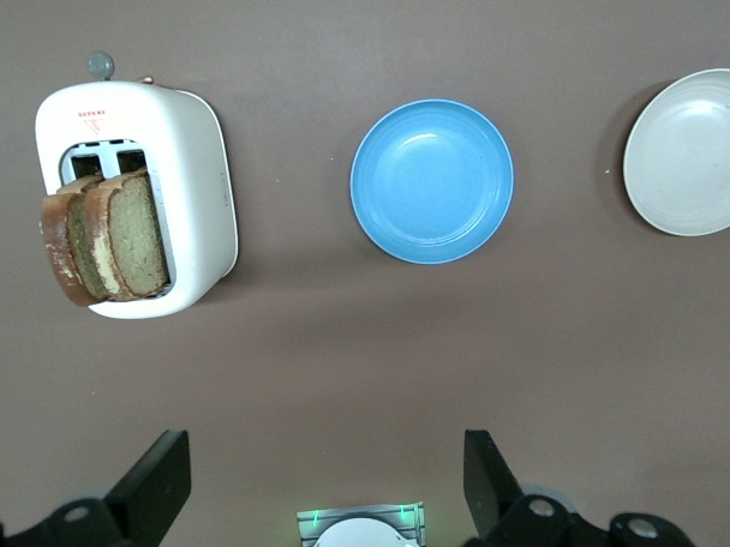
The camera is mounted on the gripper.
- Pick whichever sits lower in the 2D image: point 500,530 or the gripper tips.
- point 500,530
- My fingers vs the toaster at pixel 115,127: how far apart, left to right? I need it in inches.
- left by 8.1 inches
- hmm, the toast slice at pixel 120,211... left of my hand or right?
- left
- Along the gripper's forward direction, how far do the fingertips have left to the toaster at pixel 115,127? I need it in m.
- 0.261 metres
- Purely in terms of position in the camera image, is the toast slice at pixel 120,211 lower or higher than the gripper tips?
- higher
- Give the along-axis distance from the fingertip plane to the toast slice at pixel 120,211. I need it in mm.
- 231 millimetres
